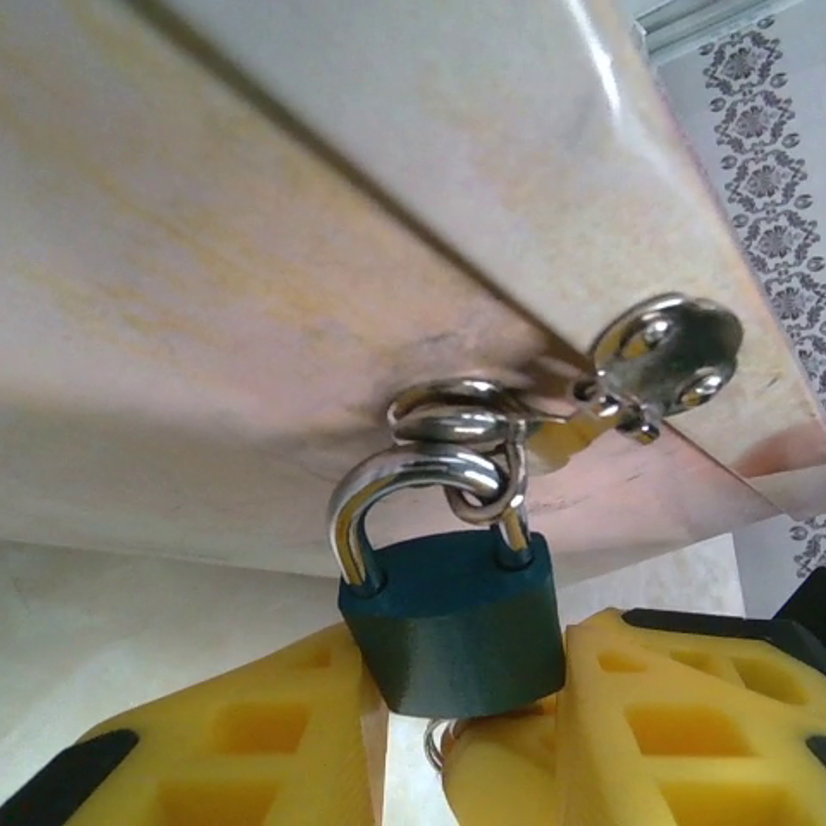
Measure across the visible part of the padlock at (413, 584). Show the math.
Real span ~ 2.6 cm
Opposite edges: (339, 595), (549, 565)
Span in pixels = sqrt((549 - 339)**2 + (595 - 565)**2) = 212 px
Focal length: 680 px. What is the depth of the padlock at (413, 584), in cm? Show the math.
Distance from the camera = focal length * real span / span in pixels = 680 * 2.6 / 212 = 8.3 cm
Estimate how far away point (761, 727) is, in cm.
6.6
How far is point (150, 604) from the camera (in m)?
0.137
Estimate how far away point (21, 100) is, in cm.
4.1
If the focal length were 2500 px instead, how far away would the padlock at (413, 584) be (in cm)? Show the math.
Distance from the camera = focal length * real span / span in pixels = 2500 * 2.6 / 212 = 30.7 cm
